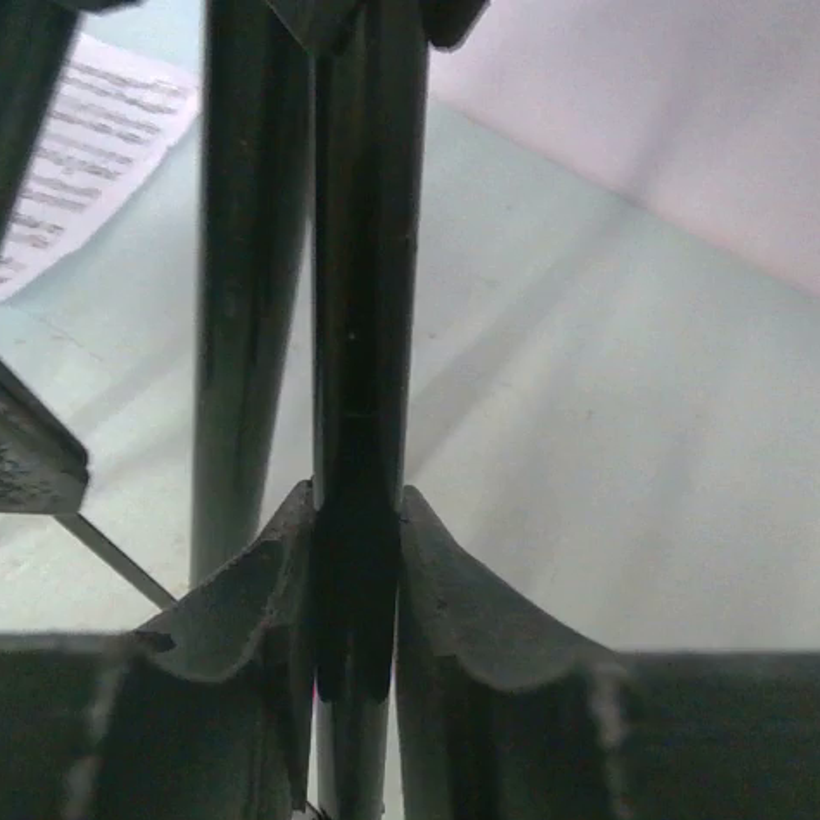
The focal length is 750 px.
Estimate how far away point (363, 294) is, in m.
0.092
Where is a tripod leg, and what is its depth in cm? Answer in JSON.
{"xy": [258, 87], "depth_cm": 10.3}
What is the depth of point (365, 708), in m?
0.119
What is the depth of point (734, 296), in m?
0.533
